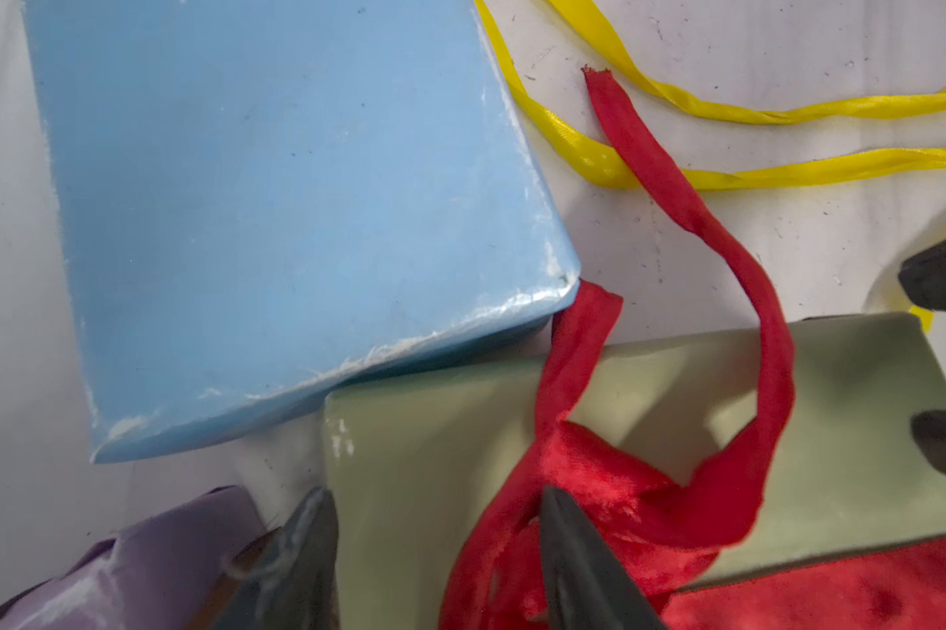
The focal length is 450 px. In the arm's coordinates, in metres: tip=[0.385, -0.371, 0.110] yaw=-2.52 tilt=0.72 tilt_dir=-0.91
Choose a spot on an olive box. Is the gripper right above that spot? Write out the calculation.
Olive box: pixel (851, 419)
Where the gripper would land: (450, 487)
Offset right in the picture ~ 0.107 m
Offset up in the picture ~ 0.017 m
Picture right, in the arm's axes = (cos(yaw), sin(yaw)) = (cos(-2.52), sin(-2.52)) = (-0.813, -0.582)
Picture up, in the arm's axes = (-sin(yaw), cos(yaw)) = (0.582, -0.813)
Move = offset right * picture right + offset up * picture up = 0.107 * (-0.813, -0.582) + 0.017 * (0.582, -0.813) = (-0.077, -0.076) m
New position = tip + move = (0.385, -0.371) + (-0.077, -0.076) = (0.308, -0.447) m
Length of the move = sqrt((-0.077)**2 + (-0.076)**2) = 0.108 m
Lined up (within 0.02 m)? 0.108 >= 0.02, so no
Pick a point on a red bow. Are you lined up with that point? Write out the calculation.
Red bow: pixel (612, 489)
Where the gripper would land: (450, 487)
Offset right in the picture ~ 0.037 m
Offset up in the picture ~ 0.004 m
Picture right, in the arm's axes = (cos(yaw), sin(yaw)) = (cos(-2.52), sin(-2.52)) = (-0.813, -0.582)
Picture up, in the arm's axes = (-sin(yaw), cos(yaw)) = (0.582, -0.813)
Move = offset right * picture right + offset up * picture up = 0.037 * (-0.813, -0.582) + 0.004 * (0.582, -0.813) = (-0.028, -0.025) m
New position = tip + move = (0.385, -0.371) + (-0.028, -0.025) = (0.357, -0.396) m
Length of the move = sqrt((-0.028)**2 + (-0.025)**2) = 0.038 m
Lined up (within 0.02 m)? 0.038 >= 0.02, so no
